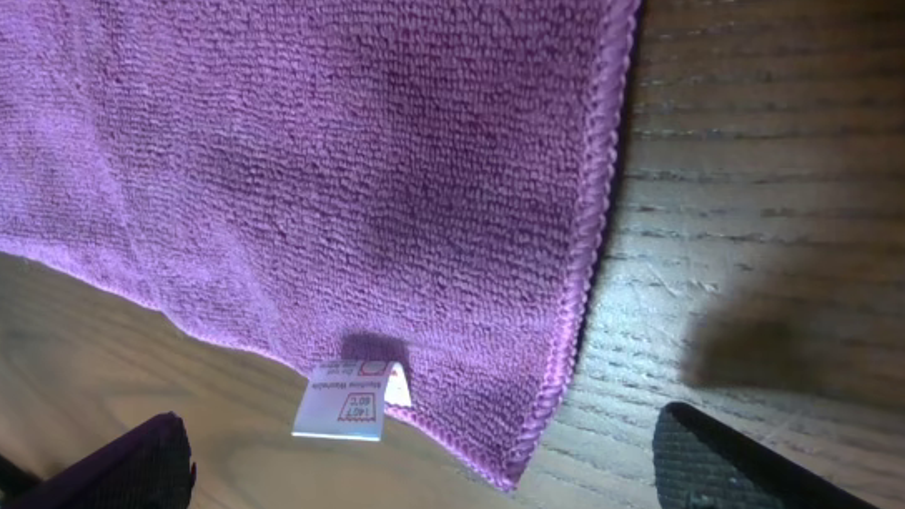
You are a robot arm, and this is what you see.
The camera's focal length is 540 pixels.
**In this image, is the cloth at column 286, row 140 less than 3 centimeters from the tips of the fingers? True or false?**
false

